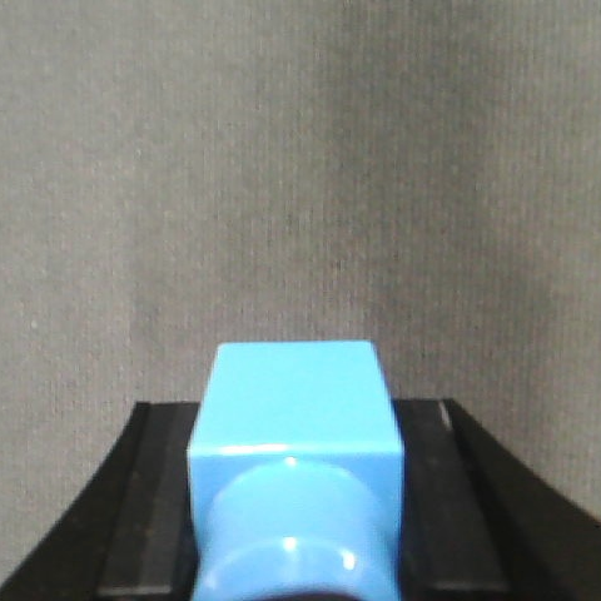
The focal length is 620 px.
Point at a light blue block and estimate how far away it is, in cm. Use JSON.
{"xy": [297, 453], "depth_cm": 8.2}
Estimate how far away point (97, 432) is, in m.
0.23
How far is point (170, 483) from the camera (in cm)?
8.8
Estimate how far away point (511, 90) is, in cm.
19.8
